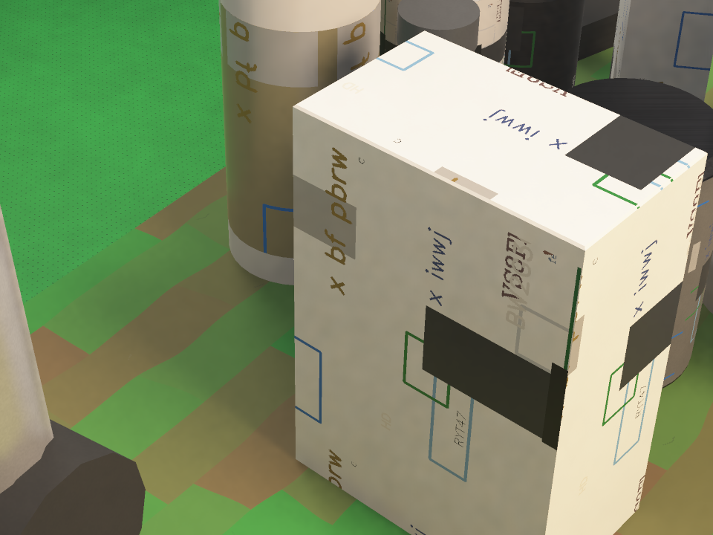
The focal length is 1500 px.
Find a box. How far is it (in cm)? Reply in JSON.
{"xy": [483, 293], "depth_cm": 45.8}
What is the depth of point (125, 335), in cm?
63.1
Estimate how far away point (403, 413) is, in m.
0.514
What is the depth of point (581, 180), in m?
0.447
